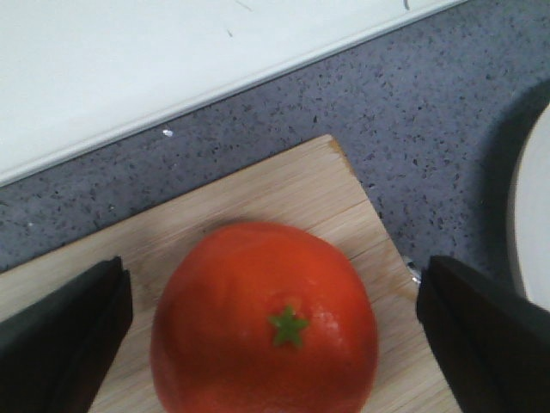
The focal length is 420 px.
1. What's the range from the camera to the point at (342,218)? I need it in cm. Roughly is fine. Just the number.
18
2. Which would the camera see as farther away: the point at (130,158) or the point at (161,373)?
point at (130,158)
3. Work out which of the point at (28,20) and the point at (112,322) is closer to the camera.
point at (112,322)
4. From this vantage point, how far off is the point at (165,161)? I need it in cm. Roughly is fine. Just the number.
19
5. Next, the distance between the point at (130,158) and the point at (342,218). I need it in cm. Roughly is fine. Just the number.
10
